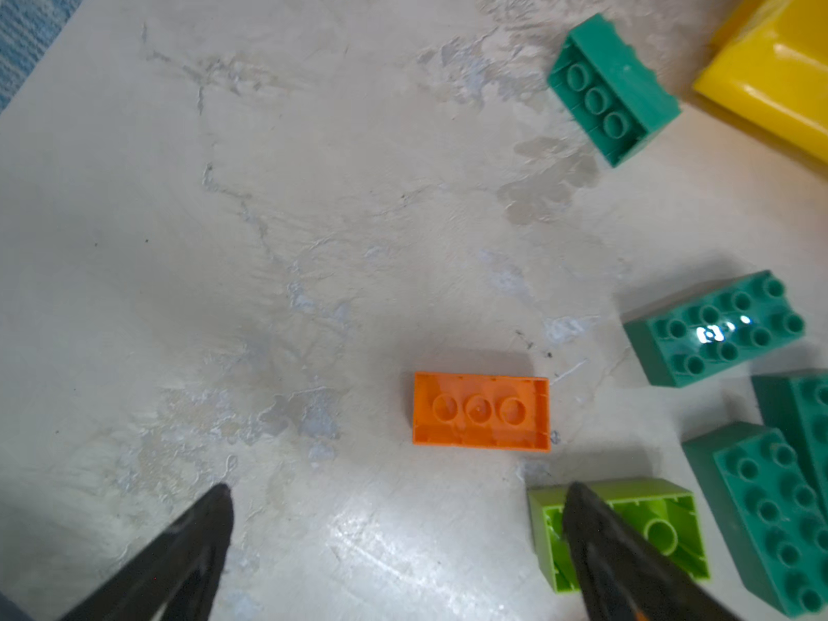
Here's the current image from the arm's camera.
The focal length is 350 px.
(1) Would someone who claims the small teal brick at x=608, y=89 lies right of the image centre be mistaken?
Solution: no
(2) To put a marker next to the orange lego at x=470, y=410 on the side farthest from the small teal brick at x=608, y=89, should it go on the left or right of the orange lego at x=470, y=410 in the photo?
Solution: left
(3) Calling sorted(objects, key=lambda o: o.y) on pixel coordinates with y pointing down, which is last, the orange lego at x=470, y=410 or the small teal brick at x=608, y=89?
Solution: the orange lego
